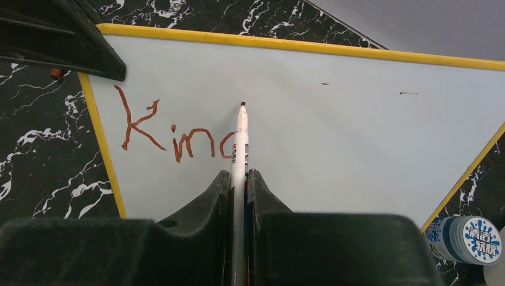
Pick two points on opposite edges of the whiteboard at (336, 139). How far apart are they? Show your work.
True span: about 35.0 cm
Edges: (93, 118), (485, 152)
Span in the image = sqrt((485 - 93)^2 + (152 - 118)^2) = 393 px
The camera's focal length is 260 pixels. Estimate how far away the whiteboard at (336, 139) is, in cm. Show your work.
Distance from the camera = focal length * true span / span in the image = 260 * 35.0 / 393 = 23.2 cm
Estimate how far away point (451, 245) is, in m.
0.357
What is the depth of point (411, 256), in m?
0.030
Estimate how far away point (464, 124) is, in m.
0.226
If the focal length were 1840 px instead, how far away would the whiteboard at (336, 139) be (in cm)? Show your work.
Distance from the camera = focal length * true span / span in the image = 1840 * 35.0 / 393 = 163.9 cm
